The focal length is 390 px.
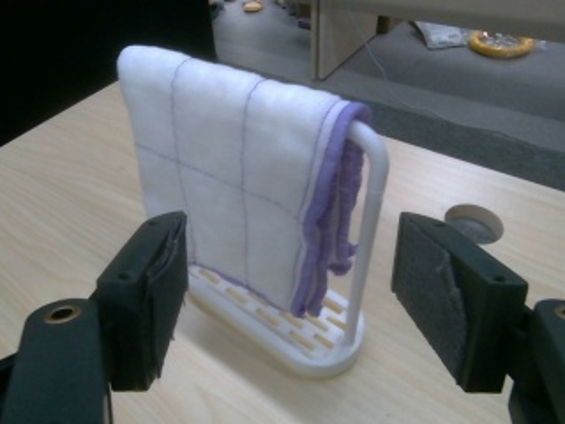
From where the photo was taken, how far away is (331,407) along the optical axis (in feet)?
0.853

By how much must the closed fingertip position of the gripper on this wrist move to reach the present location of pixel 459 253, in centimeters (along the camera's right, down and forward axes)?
(3.6, 0.2, -3.1)

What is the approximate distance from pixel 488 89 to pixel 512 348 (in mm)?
1869

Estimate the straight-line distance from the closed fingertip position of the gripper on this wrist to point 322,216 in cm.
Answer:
7.1

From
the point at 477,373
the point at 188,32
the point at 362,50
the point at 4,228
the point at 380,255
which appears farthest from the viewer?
the point at 362,50

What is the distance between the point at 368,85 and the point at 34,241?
161.3 centimetres

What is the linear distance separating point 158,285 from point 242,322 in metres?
0.222

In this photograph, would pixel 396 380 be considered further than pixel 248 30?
No

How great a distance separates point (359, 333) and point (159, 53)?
21.5 cm

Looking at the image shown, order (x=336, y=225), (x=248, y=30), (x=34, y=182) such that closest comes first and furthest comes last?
(x=336, y=225) < (x=34, y=182) < (x=248, y=30)

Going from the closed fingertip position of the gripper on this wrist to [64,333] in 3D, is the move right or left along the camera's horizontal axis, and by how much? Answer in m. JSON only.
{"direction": "left", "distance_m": 0.034}

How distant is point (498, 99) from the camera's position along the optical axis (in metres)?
1.607

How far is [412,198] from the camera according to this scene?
39.0 centimetres

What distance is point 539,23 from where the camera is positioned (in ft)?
4.069

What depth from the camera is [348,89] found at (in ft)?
5.653

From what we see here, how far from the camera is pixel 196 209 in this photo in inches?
8.88

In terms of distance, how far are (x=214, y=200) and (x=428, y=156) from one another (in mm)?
303

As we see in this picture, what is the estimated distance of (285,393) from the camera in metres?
0.267

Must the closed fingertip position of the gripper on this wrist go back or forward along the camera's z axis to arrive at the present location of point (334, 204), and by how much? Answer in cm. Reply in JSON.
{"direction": "forward", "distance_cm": 6.9}

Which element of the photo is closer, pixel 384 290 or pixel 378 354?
pixel 378 354

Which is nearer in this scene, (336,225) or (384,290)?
(336,225)

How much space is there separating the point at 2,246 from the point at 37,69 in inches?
33.37

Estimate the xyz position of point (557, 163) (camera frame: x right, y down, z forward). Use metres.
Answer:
(0.913, -0.162, 1.339)

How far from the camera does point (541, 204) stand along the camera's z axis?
1.238ft

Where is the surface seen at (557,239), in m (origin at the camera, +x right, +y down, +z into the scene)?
(0.238, 0.024, 0.349)

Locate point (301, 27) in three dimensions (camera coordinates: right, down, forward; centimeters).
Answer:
(10.3, -104.9, 218.5)

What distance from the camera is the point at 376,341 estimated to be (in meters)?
0.290
